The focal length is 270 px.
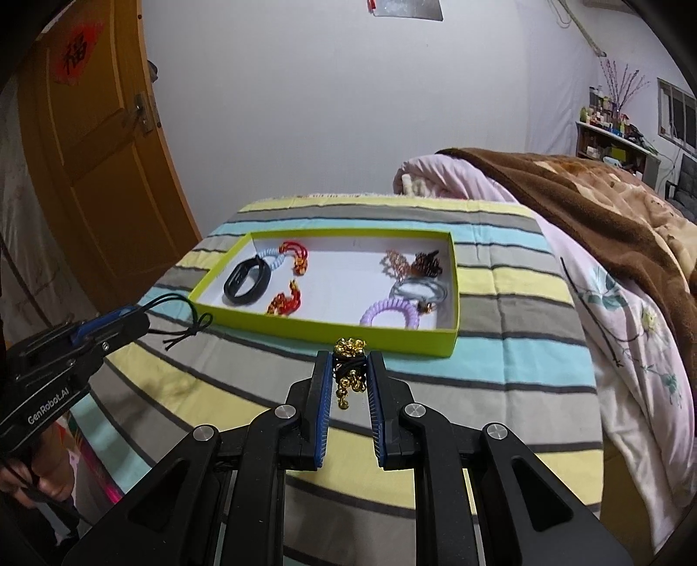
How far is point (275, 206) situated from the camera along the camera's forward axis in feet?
1.692

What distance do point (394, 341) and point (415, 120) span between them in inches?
54.35

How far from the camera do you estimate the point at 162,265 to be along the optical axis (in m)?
1.072

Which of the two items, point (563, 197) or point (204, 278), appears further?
point (563, 197)

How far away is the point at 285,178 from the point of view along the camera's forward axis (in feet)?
4.189

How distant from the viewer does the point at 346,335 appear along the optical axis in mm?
217

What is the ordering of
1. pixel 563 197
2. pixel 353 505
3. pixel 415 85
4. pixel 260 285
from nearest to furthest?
pixel 353 505 < pixel 260 285 < pixel 563 197 < pixel 415 85

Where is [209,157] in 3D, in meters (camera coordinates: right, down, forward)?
(-0.699, -0.695, 1.122)

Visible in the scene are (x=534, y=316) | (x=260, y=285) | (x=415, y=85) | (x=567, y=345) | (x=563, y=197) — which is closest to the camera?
(x=567, y=345)

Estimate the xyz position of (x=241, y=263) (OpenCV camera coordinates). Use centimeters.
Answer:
(-13.1, -3.8, 31.7)

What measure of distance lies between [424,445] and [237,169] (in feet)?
4.737

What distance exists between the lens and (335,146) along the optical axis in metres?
1.210

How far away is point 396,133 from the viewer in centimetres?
120.1

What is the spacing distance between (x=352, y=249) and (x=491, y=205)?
0.866 feet

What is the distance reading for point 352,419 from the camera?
7.05 inches

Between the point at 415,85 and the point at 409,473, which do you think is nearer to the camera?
the point at 409,473

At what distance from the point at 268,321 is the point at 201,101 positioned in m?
1.343

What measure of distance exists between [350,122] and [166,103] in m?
0.977

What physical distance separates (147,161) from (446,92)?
1.466 m

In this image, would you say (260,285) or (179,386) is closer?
(179,386)

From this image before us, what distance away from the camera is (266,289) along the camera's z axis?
30.7 cm

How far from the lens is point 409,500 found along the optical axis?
12.8 cm

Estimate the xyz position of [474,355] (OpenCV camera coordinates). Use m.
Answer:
(0.107, 0.051, 0.201)
